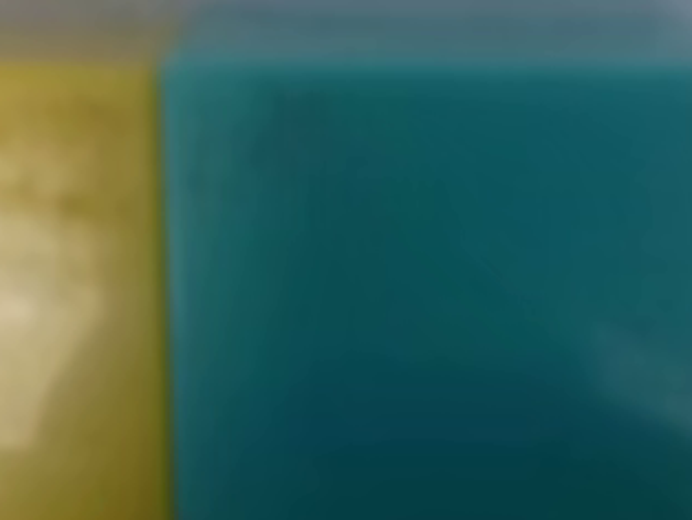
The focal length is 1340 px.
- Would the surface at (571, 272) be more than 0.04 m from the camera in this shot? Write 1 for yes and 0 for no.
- 1
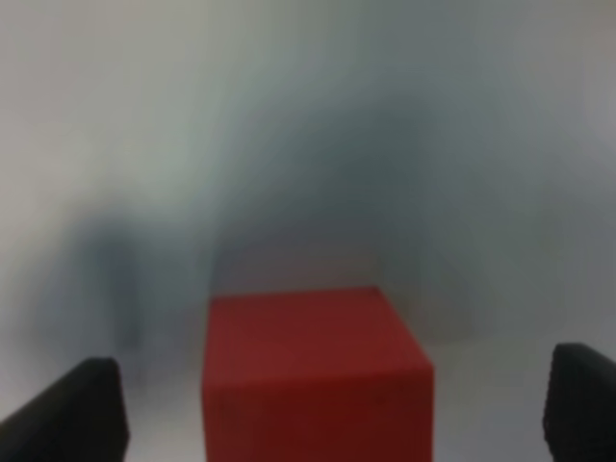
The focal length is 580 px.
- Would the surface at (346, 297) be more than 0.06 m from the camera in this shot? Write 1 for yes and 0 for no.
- 1
